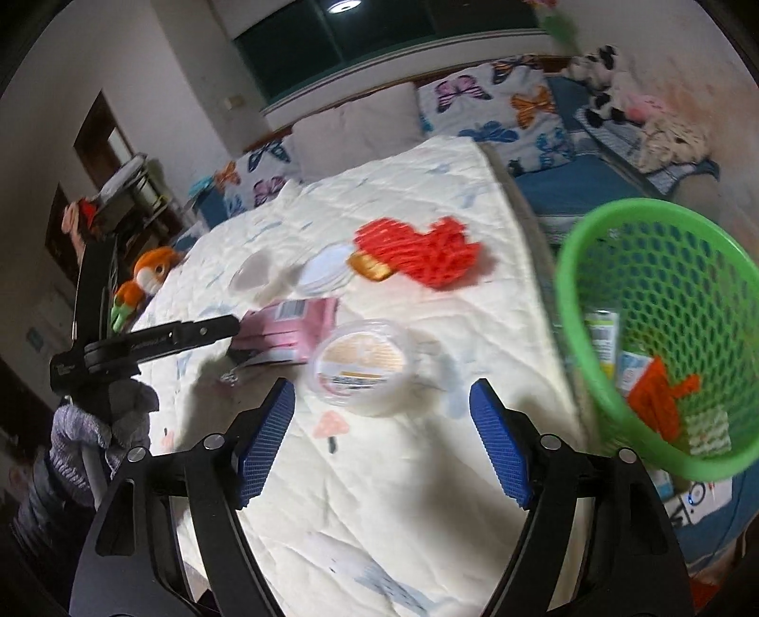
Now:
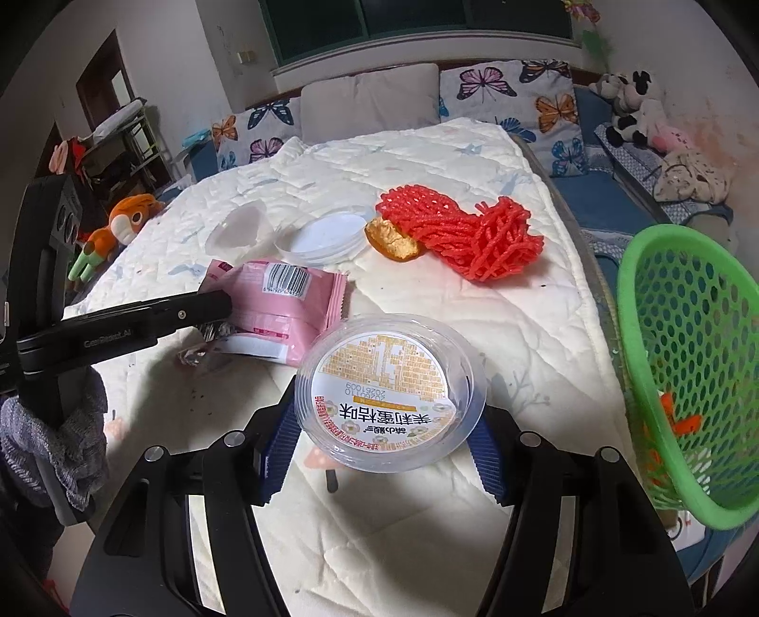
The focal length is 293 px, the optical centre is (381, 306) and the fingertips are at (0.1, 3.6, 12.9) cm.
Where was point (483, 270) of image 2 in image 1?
[434, 278]
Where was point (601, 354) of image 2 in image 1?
[540, 328]
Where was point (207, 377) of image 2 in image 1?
[242, 389]
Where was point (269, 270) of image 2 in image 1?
[280, 306]
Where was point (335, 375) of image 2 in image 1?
[330, 361]
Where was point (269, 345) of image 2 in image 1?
[284, 352]
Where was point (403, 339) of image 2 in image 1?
[372, 335]
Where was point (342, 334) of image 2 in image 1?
[333, 337]
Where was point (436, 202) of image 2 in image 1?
[397, 230]
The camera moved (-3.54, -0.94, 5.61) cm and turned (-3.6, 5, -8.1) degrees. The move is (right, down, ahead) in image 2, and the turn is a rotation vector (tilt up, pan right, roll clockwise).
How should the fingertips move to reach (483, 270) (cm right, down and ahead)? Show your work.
Match in image 1: (434, 278)
Lens distortion: small
With the camera's turn undone = (434, 278) rotated by (3.6, -5, 8.1) degrees = (413, 266)
Shift in x = 413 - 483 = -70 px
Pixels from centre = 413 - 381 = 32 px
Depth = (focal length * move right - pixels from centre * move ahead) / shift = (293 * (-3.54) - 32 * 5.61) / (-70) = (-1037.22 - 179.52) / (-70) = -1216.74 / (-70) = 17.4 cm
Right of the camera: about 6.3 cm
Down from the camera: about -2.2 cm
From the fingertips = (right, down, depth) - fingertips = (6.3, -2.2, 17.4) - (0.1, 3.6, 12.9) = (6.2, -5.8, 4.5) cm
Between the fingers? no
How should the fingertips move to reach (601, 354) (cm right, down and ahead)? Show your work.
Match in image 1: (540, 328)
Lens distortion: too large to triangulate
Depth: about 12.9 cm
Right of the camera: about 12.3 cm
Down from the camera: about 2.7 cm
From the fingertips = (right, down, depth) - fingertips = (12.3, 2.7, 12.9) - (0.1, 3.6, 12.9) = (12.2, -0.9, 0.0) cm
Between the fingers? no
